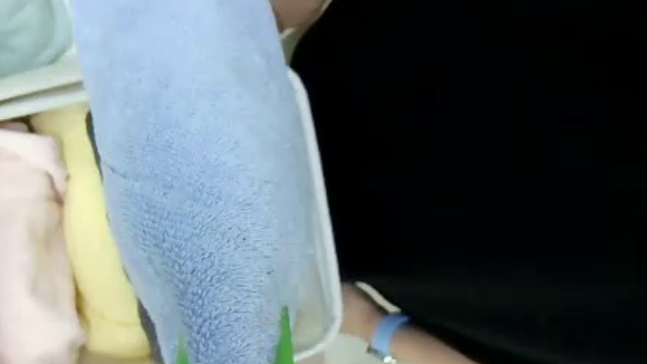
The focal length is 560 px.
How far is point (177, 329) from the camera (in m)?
0.128
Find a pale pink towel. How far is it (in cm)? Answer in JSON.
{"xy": [17, 257], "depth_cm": 38.2}
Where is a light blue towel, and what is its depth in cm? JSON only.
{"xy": [184, 135], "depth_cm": 14.5}
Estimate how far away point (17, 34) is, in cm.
41.4
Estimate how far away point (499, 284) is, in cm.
35.1
